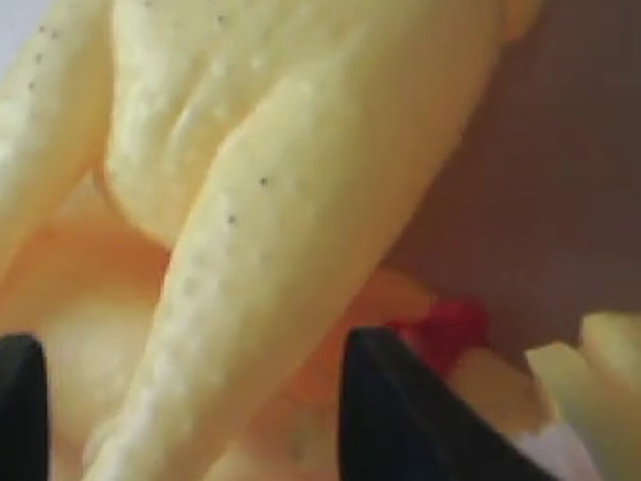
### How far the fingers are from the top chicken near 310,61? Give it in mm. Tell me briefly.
About 61 mm from the top chicken near 310,61.

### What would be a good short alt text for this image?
Close-up of yellow rubber chickens above dark gripper fingertips.

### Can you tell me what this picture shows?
It's a blurry close-up of pale yellow rubber chicken toys with bumpy, dark-speckled skin, with a bit of red behind them and dark gripper fingers at the bottom edge.

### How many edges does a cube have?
Twelve edges

